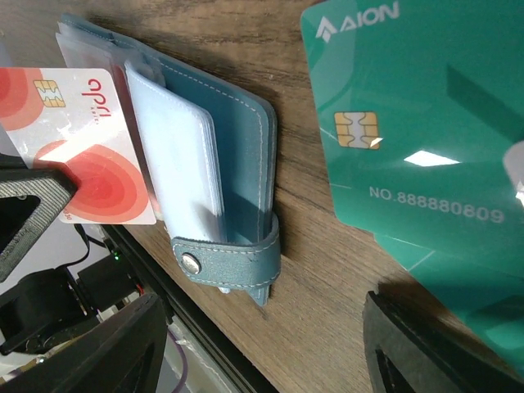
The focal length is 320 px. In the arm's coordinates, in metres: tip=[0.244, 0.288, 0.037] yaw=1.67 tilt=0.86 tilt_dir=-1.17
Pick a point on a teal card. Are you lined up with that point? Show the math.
Teal card: at (417, 82)
Going straight down, the gripper lands at: (322, 266)
Error right in the image ≈ 0.015 m
Error up in the image ≈ 0.067 m
Image right, in the arm's axes = (cos(yaw), sin(yaw)) = (cos(1.67), sin(1.67)) = (-0.099, 0.995)
Image up, in the arm's axes = (-sin(yaw), cos(yaw)) = (-0.995, -0.099)
Move = error right × image right + error up × image up = 0.015 × (-0.099, 0.995) + 0.067 × (-0.995, -0.099) = (-0.068, 0.008) m
New position = tip + move = (0.244, 0.288) + (-0.068, 0.008) = (0.176, 0.296) m
Length of the move = √((-0.068)² + 0.008²) = 0.068 m
Lined up (within 0.02 m)? 0.068 ≥ 0.02, so no
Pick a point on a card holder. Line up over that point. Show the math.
Card holder: at (242, 261)
Going straight down, the gripper lands at: (322, 266)
Error right in the image ≈ -0.017 m
Error up in the image ≈ 0.004 m
Image right, in the arm's axes = (cos(yaw), sin(yaw)) = (cos(1.67), sin(1.67)) = (-0.099, 0.995)
Image up, in the arm's axes = (-sin(yaw), cos(yaw)) = (-0.995, -0.099)
Move = error right × image right + error up × image up = -0.017 × (-0.099, 0.995) + 0.004 × (-0.995, -0.099) = (-0.002, -0.017) m
New position = tip + move = (0.244, 0.288) + (-0.002, -0.017) = (0.242, 0.271) m
Length of the move = √((-0.002)² + (-0.017)²) = 0.017 m
Lined up already (within 0.02 m)? 0.017 < 0.02, so yes
